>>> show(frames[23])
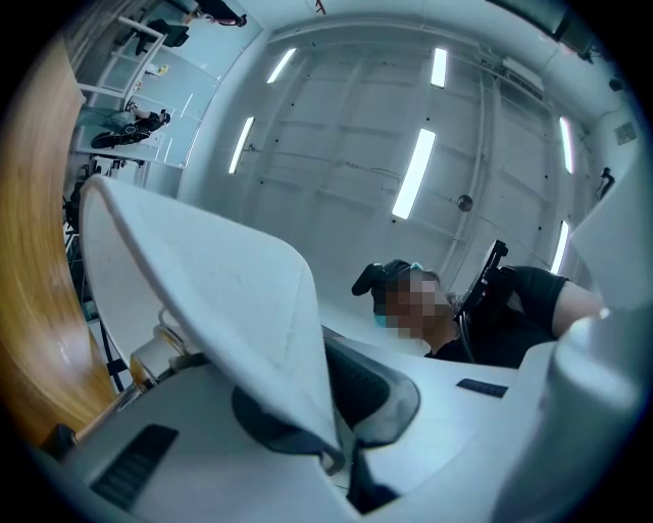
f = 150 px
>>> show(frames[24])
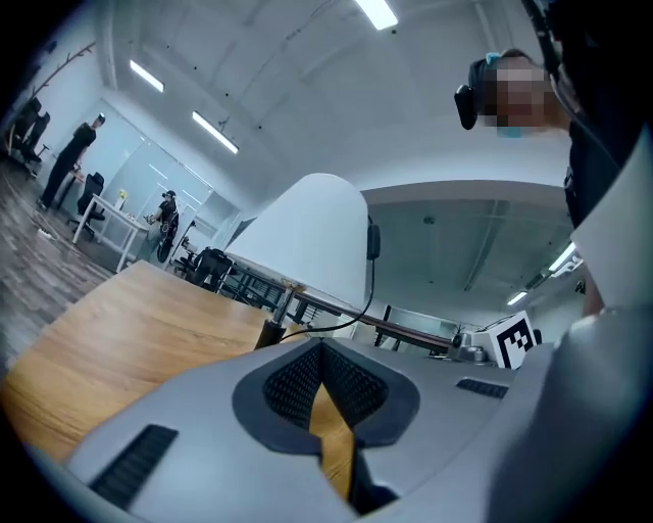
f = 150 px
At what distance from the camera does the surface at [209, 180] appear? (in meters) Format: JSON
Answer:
{"value_m": 3.12}
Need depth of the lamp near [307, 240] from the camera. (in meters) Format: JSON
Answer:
{"value_m": 0.14}
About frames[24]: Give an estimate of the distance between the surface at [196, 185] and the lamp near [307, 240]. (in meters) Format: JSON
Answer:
{"value_m": 4.83}
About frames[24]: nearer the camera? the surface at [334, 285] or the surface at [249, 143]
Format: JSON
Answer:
{"value": "surface at [334, 285]"}
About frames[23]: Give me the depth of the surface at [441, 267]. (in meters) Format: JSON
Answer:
{"value_m": 1.96}
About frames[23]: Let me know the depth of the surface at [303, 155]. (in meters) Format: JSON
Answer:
{"value_m": 2.71}
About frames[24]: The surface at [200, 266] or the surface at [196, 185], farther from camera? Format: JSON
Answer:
{"value": "surface at [196, 185]"}
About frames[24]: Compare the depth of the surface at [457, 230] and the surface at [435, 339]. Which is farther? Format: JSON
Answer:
{"value": "surface at [457, 230]"}
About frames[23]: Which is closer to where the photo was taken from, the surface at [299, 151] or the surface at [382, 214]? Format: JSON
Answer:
{"value": "surface at [382, 214]"}
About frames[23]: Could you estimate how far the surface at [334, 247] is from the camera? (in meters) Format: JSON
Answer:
{"value_m": 2.79}
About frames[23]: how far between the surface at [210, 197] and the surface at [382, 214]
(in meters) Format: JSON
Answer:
{"value_m": 4.11}
